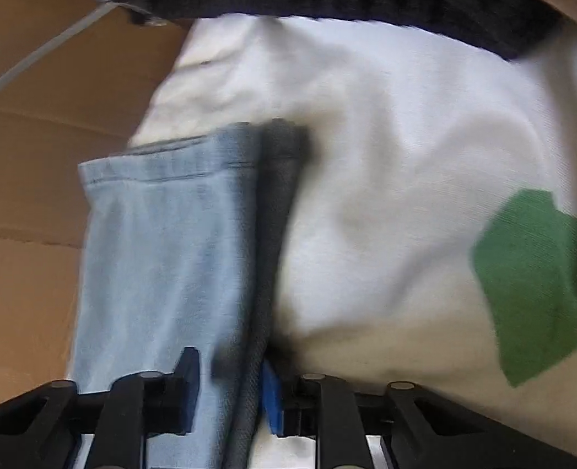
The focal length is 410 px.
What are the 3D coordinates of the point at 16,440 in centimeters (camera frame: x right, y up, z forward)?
(-4.7, -3.6, 5.4)

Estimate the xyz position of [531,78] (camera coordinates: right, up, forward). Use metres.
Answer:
(0.058, 0.037, 0.080)

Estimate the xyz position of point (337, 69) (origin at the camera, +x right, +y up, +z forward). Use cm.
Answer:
(1.9, 6.1, 14.4)

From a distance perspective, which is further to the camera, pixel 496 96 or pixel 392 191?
pixel 392 191

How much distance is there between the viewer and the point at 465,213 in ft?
0.314

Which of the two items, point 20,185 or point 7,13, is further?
point 20,185

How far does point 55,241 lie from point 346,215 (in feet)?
1.004

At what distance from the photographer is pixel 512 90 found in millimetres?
85

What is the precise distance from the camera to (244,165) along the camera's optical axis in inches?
5.74

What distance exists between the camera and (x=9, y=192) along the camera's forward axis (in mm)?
287

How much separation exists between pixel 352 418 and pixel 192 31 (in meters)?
0.278

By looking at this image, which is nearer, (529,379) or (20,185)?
(529,379)

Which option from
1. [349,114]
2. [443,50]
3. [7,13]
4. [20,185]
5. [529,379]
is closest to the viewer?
[529,379]

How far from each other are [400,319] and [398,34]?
0.294 ft

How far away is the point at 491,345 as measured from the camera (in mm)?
87

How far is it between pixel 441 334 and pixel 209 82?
187mm

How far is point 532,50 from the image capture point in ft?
0.258

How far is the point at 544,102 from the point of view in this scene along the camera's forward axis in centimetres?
7.7

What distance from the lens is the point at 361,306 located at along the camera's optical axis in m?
0.120

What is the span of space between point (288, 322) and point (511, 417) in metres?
0.082

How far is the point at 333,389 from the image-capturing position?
90 millimetres

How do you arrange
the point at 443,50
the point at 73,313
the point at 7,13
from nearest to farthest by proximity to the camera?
the point at 443,50
the point at 7,13
the point at 73,313

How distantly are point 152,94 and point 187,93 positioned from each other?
8.6cm
